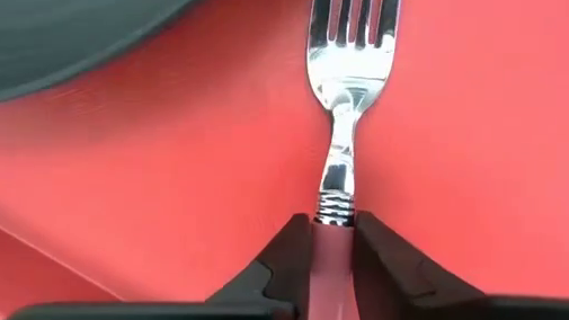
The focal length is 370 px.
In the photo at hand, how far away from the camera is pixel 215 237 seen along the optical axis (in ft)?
0.391

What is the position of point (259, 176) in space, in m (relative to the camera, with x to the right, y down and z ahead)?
(-0.008, 0.005, 0.114)

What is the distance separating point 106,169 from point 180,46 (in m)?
0.048

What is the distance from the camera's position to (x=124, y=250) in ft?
0.408

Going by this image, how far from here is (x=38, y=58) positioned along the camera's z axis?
112 mm

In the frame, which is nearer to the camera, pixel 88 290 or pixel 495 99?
pixel 495 99

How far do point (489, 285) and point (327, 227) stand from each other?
59 millimetres

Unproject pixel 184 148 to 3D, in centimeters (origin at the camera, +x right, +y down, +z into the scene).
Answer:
(-3.2, -0.4, 11.7)

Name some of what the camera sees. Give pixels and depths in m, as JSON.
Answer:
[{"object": "fork", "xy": [345, 88], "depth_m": 0.103}]

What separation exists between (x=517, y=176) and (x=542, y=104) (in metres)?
0.022

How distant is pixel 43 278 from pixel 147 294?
0.035 meters

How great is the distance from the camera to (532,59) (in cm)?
10.0

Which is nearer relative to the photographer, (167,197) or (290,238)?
(290,238)

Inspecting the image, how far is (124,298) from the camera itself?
4.96 inches

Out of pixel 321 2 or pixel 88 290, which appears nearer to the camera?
pixel 321 2

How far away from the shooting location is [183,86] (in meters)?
0.114

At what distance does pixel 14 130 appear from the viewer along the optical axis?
0.123 m

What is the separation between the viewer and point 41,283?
12.1 centimetres
